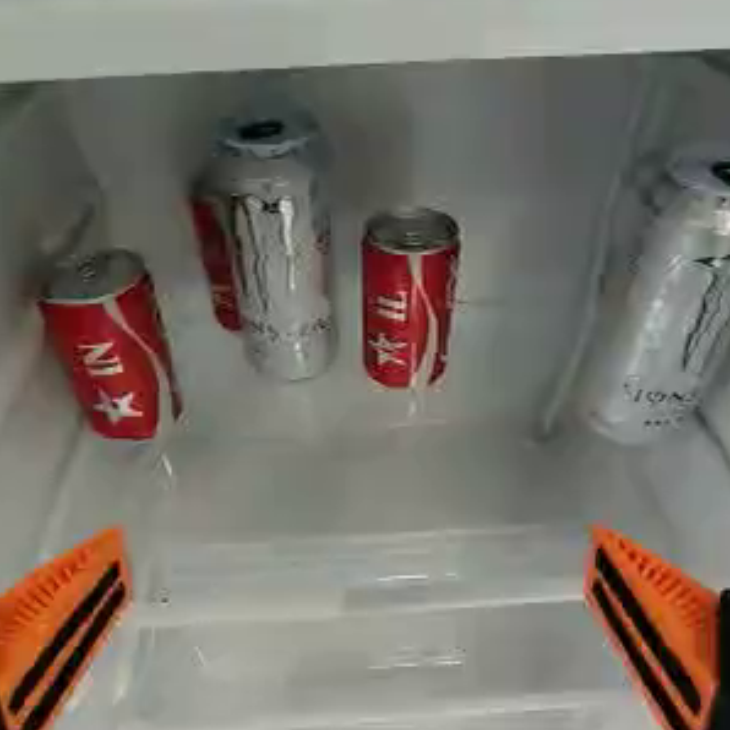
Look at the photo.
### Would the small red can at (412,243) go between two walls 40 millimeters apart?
No.

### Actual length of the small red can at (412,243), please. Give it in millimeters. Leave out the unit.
109

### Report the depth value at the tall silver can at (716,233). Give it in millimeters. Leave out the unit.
253

